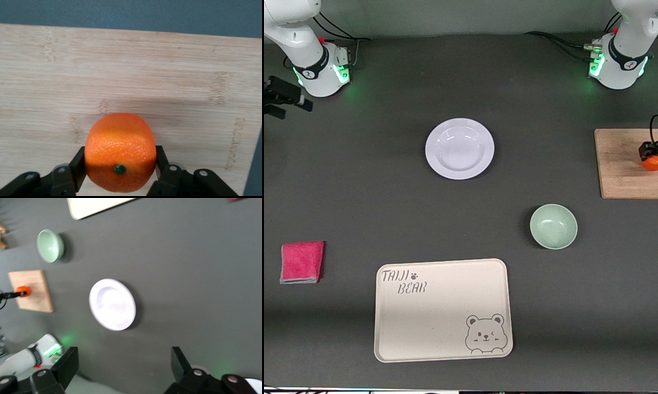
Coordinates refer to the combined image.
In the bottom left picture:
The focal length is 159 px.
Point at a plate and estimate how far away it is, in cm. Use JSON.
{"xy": [112, 303], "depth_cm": 66.8}
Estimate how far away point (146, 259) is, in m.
0.553
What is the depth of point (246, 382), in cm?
9.4
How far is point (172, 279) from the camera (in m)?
0.531
